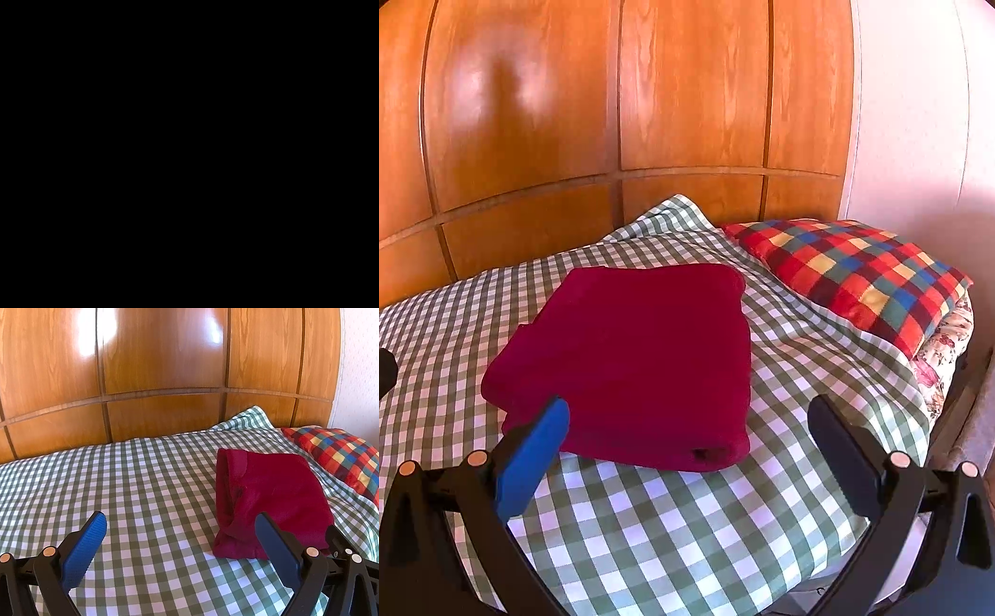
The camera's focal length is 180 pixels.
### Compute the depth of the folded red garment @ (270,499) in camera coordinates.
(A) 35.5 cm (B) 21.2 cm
B

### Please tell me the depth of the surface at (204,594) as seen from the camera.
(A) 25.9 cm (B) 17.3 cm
B

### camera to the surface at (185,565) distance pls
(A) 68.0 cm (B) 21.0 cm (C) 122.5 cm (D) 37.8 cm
B

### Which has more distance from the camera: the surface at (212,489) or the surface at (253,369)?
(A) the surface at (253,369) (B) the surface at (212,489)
A

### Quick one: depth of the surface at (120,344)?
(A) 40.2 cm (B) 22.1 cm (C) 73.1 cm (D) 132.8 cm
A

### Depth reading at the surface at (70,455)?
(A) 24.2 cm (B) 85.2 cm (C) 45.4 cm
C

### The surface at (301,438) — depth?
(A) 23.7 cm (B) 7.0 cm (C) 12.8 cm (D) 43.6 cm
D

